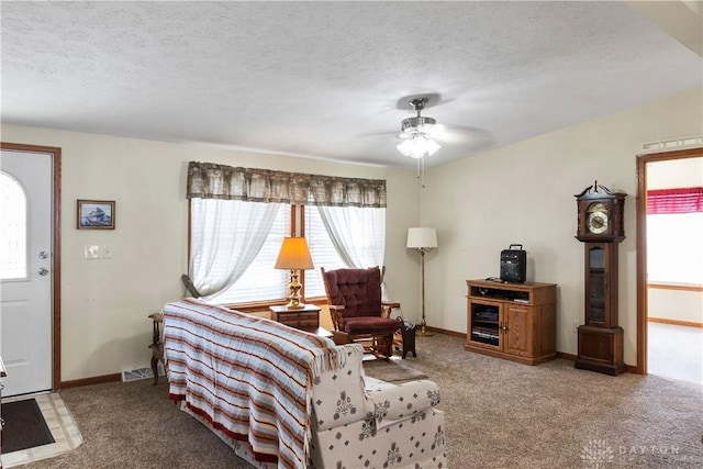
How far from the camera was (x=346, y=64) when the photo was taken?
10.5 ft

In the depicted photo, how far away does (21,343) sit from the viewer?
3986mm

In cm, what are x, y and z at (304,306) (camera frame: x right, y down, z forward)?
(-46, 71, 471)

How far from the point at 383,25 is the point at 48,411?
3642 millimetres

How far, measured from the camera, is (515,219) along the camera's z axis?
565 cm

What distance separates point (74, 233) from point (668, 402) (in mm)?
5130

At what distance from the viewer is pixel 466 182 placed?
20.3 ft

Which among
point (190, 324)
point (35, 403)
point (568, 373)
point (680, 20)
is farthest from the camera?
point (568, 373)

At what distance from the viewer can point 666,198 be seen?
7.27m

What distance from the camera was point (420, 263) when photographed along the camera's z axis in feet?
22.1

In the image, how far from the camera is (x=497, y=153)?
230 inches

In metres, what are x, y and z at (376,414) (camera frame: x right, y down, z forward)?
(0.12, 0.85, 2.28)

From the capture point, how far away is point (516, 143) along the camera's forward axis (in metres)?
5.63

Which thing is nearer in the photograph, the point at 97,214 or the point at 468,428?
the point at 468,428

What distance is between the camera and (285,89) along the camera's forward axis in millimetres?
3580

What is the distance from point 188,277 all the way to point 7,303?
1.47 meters

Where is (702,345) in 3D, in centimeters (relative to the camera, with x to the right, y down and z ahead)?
(429, 136, 589)

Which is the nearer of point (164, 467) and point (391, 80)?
point (164, 467)

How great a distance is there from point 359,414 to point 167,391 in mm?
2471

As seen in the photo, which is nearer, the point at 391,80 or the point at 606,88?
the point at 391,80

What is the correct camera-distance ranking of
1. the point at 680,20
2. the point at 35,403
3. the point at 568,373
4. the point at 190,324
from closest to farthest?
the point at 680,20 < the point at 190,324 < the point at 35,403 < the point at 568,373

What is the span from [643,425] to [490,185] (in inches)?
127

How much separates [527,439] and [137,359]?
11.3ft
